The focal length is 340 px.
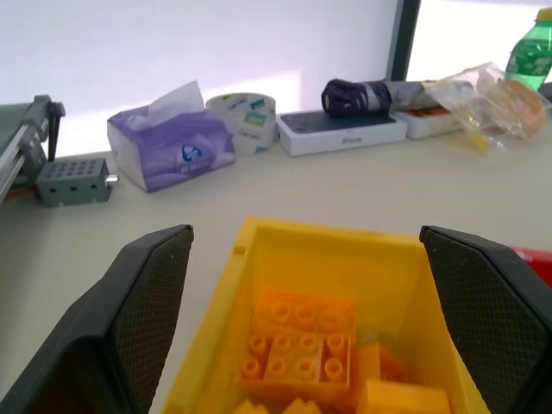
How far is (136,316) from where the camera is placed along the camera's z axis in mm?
64

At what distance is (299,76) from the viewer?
0.74 metres

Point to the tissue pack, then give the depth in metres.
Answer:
[171,142], 0.373 metres

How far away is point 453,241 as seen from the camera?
0.09 meters

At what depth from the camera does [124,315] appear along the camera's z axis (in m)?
0.06

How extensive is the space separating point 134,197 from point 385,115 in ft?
1.20

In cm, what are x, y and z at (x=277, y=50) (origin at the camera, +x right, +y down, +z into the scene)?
(0.4, -32.4, 68.8)

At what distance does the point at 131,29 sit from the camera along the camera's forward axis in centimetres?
57.0

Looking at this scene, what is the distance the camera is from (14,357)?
0.21 metres

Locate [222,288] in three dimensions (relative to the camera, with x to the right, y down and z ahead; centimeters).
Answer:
(-2.6, 3.8, 16.5)

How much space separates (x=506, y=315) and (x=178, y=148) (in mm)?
357

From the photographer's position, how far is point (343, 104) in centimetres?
48.2

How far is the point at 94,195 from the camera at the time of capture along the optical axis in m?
0.36

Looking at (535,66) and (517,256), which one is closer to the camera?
(517,256)

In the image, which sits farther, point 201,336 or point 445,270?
point 201,336

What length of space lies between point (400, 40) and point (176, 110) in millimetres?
627

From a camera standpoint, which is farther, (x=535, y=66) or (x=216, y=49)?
(x=216, y=49)

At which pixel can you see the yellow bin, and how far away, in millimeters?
[328,250], 208 millimeters

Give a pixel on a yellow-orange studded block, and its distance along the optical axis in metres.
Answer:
(297,346), 0.192 metres

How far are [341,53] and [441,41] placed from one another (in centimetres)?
29.4
